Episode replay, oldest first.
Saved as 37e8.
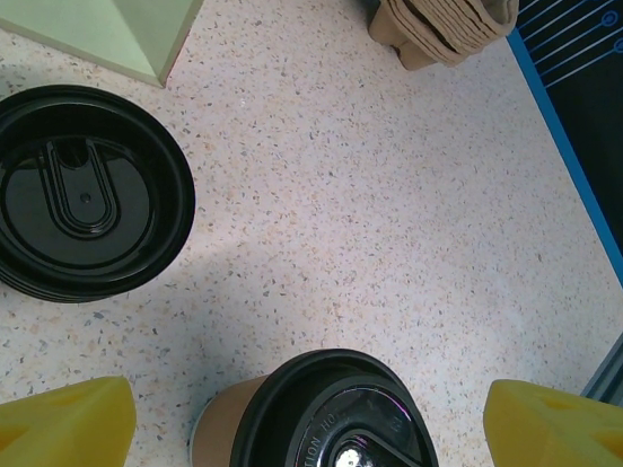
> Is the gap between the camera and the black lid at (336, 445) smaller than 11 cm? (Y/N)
N.
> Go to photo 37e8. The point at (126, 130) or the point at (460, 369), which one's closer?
The point at (126, 130).
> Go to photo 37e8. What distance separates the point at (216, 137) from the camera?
28.6 cm.
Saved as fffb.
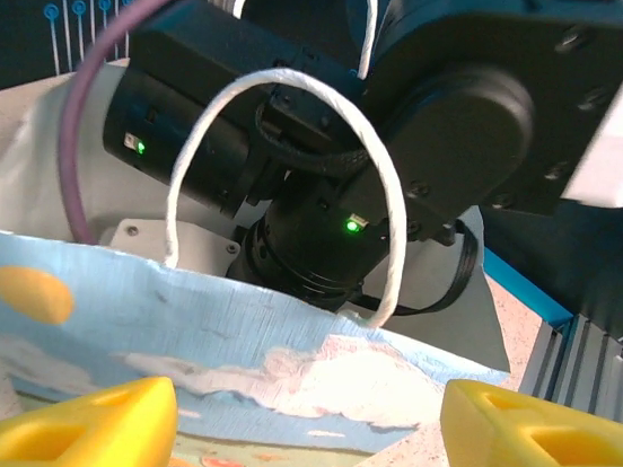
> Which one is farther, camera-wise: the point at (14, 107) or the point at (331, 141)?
The point at (14, 107).
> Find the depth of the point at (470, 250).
19.7 cm.
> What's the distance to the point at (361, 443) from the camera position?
22.9 cm.
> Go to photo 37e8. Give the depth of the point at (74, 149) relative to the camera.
19.0 cm.
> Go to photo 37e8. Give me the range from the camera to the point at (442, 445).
31.9 cm.
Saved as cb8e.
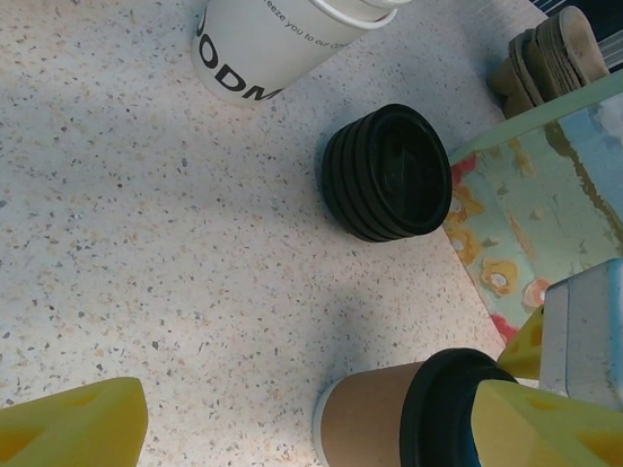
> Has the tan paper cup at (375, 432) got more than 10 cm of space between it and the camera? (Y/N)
Y.
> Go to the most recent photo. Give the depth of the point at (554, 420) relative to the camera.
7.1 cm.
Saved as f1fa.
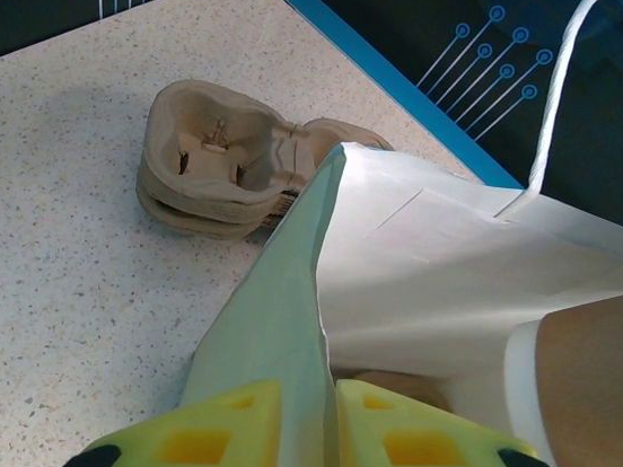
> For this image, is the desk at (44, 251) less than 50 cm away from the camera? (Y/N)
Y.
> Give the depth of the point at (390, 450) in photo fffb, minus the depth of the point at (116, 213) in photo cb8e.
18.7 cm.
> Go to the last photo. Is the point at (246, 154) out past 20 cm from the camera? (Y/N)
Y.
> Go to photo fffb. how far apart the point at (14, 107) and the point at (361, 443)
54.8 cm.
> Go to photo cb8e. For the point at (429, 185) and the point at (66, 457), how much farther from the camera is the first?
26.0 cm.
